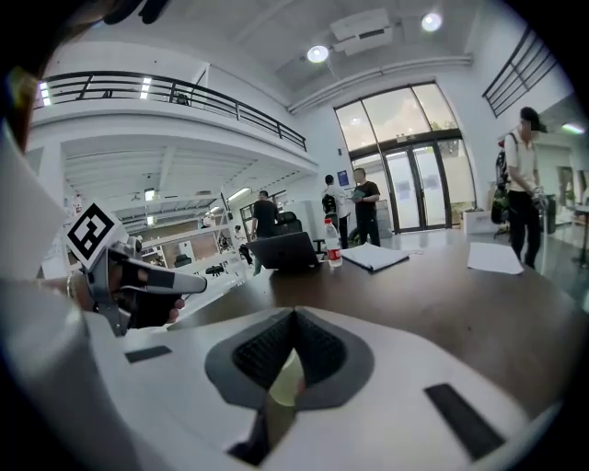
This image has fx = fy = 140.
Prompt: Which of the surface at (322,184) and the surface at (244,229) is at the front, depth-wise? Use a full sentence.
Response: Comparing the surface at (322,184) and the surface at (244,229), the smaller distance from the camera belongs to the surface at (322,184).

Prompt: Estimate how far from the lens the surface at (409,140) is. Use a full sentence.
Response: From the viewpoint of this photo, the surface at (409,140) is 250 cm away.

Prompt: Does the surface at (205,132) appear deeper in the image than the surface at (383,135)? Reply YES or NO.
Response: NO

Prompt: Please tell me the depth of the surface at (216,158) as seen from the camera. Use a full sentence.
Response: From the lens, the surface at (216,158) is about 225 cm away.

